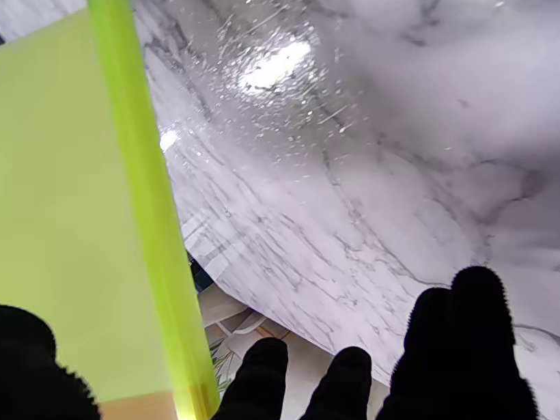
Input: I want to know how far the point at column 487, row 262 is from the camera. Round it.
Output: ~7 in.
Input: What's the depth of the point at column 309, row 385 in this frame? Round it.
Output: ~26 in.
Input: depth from camera for the point at column 319, row 16
Round it.
Output: ~7 in.
